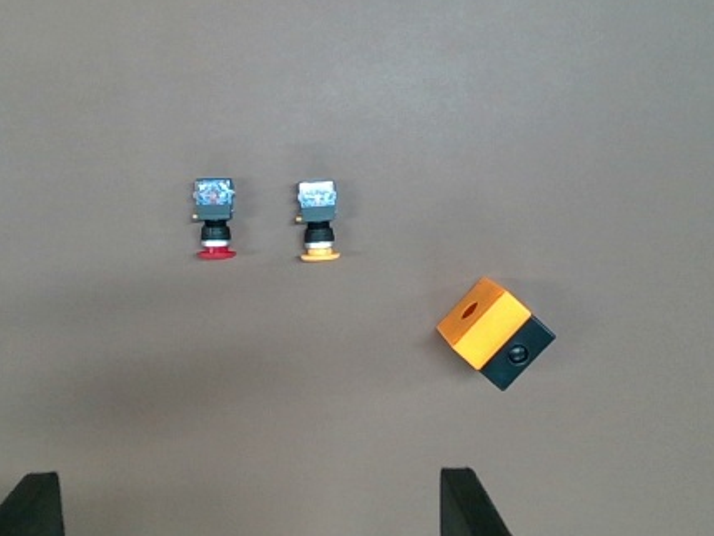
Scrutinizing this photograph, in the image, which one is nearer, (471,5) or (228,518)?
(471,5)

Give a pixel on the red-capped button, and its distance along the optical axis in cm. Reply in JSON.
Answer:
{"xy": [212, 213], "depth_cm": 60.6}

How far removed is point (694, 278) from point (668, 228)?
0.060 metres

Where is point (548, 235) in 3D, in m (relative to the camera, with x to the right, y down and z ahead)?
(0.191, -0.033, 0.668)

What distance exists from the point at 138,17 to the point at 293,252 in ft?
0.898

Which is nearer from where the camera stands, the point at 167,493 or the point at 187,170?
the point at 187,170

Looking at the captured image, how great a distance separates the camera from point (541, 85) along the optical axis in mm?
642

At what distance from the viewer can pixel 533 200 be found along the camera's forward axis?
2.168ft

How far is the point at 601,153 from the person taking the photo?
2.161 ft

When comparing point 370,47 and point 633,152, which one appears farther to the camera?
point 633,152

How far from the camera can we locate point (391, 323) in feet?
2.198

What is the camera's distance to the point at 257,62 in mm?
613

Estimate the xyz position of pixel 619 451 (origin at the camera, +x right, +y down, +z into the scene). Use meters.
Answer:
(0.276, 0.194, 0.716)

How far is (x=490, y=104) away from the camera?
2.103ft

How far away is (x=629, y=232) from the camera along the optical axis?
67.5 cm

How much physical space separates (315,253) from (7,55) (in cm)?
35.8

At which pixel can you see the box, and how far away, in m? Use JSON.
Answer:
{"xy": [496, 335], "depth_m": 0.601}

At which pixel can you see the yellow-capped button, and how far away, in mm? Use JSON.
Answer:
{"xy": [320, 217], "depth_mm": 617}

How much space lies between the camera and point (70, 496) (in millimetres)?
669

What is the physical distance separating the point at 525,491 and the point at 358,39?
502 mm
